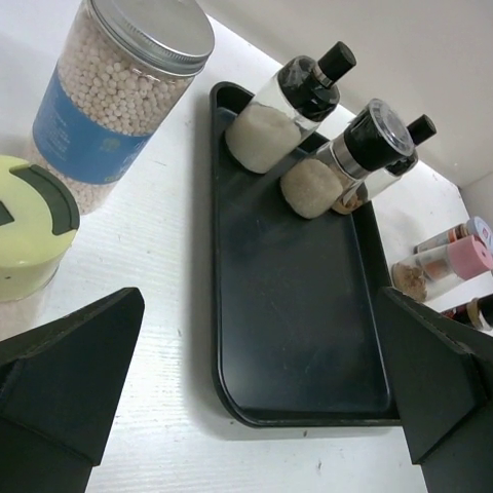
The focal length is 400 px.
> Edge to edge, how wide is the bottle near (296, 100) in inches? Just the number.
2.4
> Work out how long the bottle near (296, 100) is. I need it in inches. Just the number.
5.6
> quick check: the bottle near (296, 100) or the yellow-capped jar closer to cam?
yellow-capped jar
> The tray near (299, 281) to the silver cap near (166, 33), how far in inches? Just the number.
10.3
